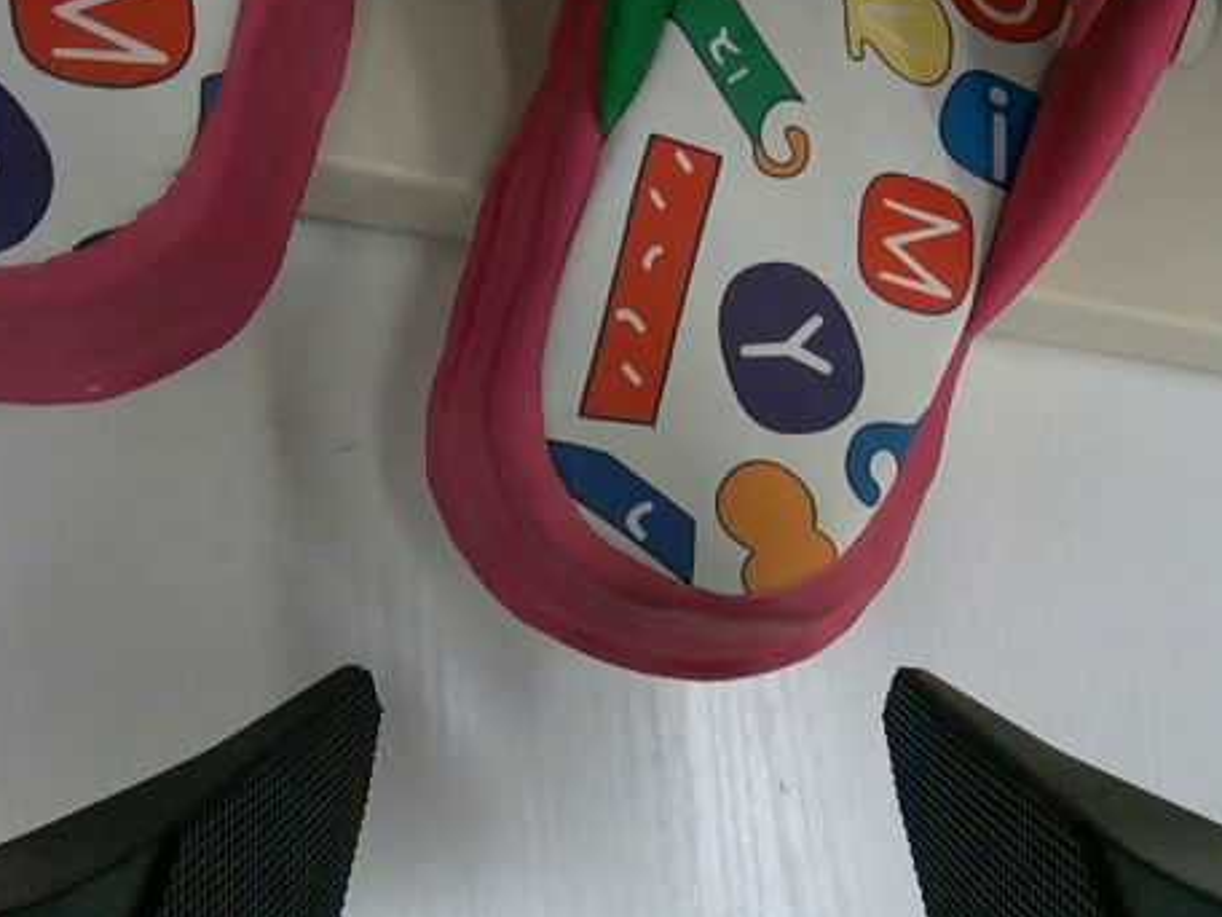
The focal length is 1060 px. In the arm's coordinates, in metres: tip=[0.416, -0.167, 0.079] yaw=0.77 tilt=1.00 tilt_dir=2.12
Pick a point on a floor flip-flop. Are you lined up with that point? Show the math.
Floor flip-flop: at (807, 140)
Spot straight below the gripper: (529, 687)
Offset right in the picture ≈ 0.028 m
Offset up in the picture ≈ 0.085 m
Picture right, in the arm's axes = (cos(yaw), sin(yaw)) = (cos(0.77), sin(0.77)) = (0.718, 0.696)
Picture up, in the arm's axes = (-sin(yaw), cos(yaw)) = (-0.696, 0.718)
Move = offset right × picture right + offset up × picture up = 0.028 × (0.718, 0.696) + 0.085 × (-0.696, 0.718) = (-0.039, 0.081) m
Goal = tip + move = (0.416, -0.167) + (-0.039, 0.081) = (0.377, -0.086) m
Distance to move = √((-0.039)² + 0.081²) = 0.090 m
Lined up (within 0.02 m)? 0.090 ≥ 0.02, so no
